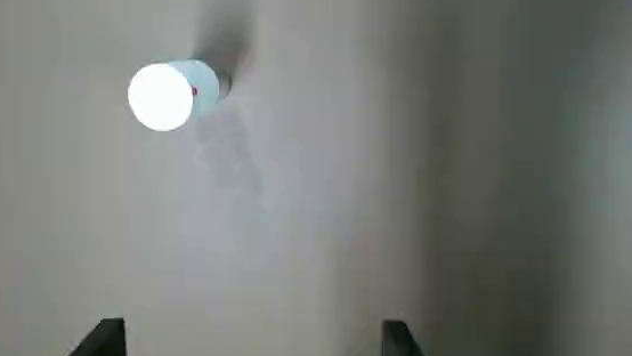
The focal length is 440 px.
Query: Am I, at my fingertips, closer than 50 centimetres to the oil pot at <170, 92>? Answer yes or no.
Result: Yes.
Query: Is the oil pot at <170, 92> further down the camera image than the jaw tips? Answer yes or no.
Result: No.
